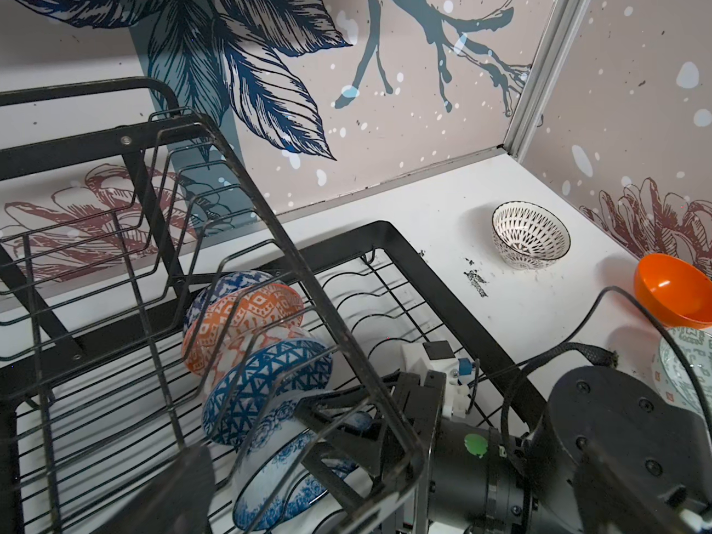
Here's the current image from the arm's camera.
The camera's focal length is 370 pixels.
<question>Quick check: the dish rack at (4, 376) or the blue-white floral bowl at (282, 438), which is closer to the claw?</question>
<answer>The blue-white floral bowl.</answer>
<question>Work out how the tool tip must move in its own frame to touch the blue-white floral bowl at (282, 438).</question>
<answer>Left 76 mm, down 142 mm, forward 120 mm.</answer>
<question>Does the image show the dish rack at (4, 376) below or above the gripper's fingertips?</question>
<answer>Above.</answer>
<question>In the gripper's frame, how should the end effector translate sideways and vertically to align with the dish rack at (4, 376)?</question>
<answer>Left 338 mm, down 151 mm.</answer>
